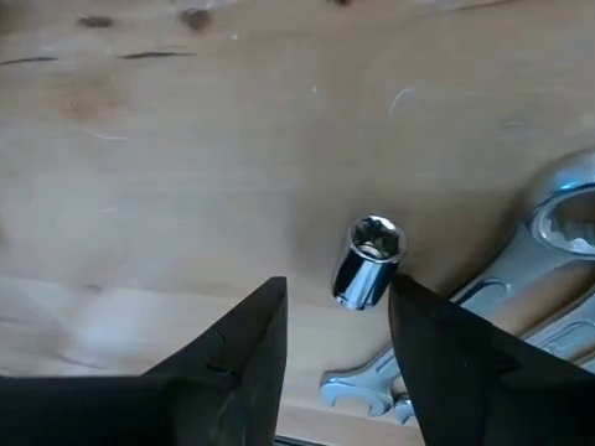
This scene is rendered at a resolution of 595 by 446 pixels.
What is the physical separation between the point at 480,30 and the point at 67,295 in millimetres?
146

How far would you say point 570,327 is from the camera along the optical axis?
9.0cm

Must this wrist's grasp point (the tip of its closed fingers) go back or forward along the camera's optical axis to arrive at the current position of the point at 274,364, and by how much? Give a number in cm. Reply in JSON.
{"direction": "back", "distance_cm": 2.9}

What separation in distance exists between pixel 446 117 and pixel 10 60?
0.081 m

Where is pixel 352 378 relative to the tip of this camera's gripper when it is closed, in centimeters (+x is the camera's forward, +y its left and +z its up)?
(2.1, -0.6, -3.2)

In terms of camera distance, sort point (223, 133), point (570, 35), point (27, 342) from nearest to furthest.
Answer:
point (570, 35), point (223, 133), point (27, 342)

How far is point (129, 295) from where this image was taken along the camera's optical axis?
129 mm

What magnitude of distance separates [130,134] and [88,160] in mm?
16

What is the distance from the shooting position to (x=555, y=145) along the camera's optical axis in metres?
0.061

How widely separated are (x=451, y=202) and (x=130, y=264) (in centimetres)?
8.9

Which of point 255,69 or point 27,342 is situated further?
point 27,342

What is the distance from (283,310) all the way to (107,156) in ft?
0.166

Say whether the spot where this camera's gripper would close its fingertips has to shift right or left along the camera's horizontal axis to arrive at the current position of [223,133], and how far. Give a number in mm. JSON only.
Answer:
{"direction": "left", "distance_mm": 26}

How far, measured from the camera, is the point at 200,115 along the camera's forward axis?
0.238 ft

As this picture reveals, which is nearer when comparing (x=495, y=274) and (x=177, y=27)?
(x=177, y=27)

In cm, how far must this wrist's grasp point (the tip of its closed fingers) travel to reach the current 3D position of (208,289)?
3.8

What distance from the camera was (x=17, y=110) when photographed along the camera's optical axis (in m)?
0.085

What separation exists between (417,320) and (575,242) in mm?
33

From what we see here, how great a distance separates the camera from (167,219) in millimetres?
96

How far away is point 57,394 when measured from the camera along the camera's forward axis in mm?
35

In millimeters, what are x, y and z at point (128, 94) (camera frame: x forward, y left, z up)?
(74, 31, 24)

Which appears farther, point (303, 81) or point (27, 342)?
point (27, 342)

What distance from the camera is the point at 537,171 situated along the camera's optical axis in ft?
0.213

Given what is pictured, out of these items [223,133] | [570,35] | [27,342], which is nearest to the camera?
[570,35]

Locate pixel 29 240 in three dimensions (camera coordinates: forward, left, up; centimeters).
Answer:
(12.1, 8.1, -0.5)

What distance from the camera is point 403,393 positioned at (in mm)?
134

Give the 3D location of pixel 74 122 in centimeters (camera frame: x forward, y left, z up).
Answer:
(8.2, 4.6, 2.1)
